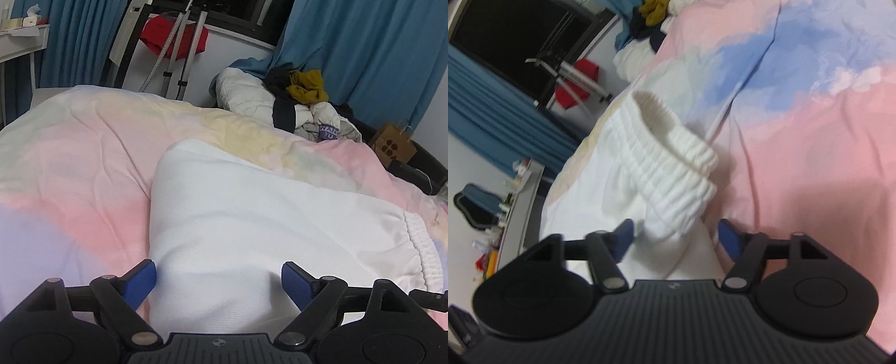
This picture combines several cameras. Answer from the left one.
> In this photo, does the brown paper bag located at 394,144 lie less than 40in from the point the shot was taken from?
no
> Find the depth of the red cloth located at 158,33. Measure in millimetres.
About 1258mm.
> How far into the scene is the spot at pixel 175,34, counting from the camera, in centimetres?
It's roughly 123.0cm from the lens.
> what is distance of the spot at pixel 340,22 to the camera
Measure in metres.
It's 1.369m away.
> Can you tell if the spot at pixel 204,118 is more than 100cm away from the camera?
no
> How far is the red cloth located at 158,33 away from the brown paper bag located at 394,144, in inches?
I get 70.2in.
